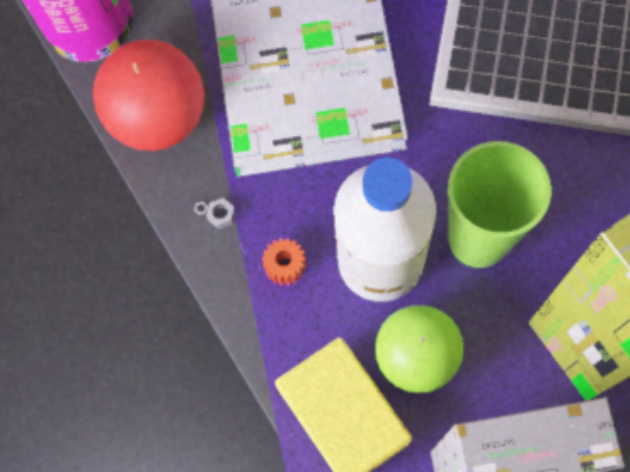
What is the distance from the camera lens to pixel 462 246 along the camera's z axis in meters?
0.663

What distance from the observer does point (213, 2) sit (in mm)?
763

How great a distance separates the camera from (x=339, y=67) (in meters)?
0.740

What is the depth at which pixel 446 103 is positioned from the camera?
29.02 inches

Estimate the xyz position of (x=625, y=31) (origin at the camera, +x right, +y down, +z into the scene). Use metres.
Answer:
(0.246, -0.161, 0.744)

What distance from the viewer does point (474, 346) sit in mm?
686

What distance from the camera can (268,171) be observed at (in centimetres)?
73.7

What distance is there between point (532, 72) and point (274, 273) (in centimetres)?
25.7

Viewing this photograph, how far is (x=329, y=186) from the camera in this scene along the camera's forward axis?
731mm

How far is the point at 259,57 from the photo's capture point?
0.746 m

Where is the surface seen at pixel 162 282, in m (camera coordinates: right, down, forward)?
(-0.227, 0.069, 1.378)
